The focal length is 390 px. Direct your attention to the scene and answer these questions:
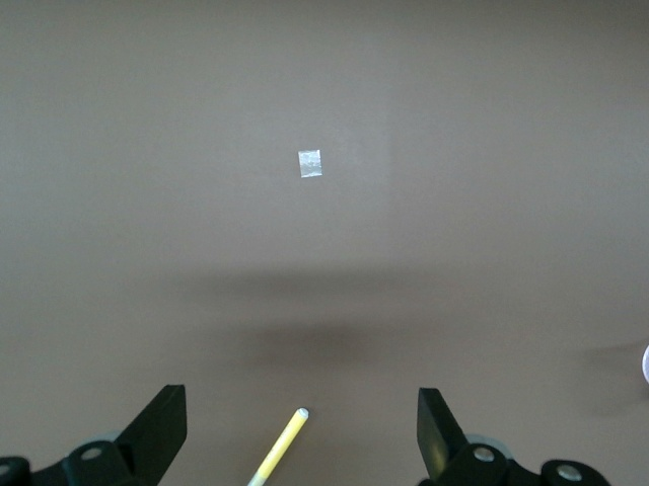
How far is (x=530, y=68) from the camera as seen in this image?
44.6 centimetres

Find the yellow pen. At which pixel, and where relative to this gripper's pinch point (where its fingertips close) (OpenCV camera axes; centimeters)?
(276, 454), offset (-5.2, 19.0, 31.2)

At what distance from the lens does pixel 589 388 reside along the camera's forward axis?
491mm

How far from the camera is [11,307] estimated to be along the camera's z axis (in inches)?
18.10

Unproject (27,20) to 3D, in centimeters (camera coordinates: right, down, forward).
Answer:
(-32.5, -24.6, 42.5)

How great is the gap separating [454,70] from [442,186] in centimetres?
13.2

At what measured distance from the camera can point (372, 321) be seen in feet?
1.552

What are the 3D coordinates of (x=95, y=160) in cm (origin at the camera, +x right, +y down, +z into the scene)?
(-26.4, -9.9, 44.3)

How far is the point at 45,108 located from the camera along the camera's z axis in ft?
1.429

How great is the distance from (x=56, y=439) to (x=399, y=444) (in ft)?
1.390

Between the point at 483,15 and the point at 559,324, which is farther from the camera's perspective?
the point at 559,324

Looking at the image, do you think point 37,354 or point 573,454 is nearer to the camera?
point 37,354

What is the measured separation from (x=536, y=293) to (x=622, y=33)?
31.1 cm

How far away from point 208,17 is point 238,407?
17.87 inches

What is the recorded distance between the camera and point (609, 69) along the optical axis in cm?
44.8

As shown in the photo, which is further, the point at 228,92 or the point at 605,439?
the point at 605,439

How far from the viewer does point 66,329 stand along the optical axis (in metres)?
0.464

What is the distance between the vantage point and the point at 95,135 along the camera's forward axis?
0.440 metres
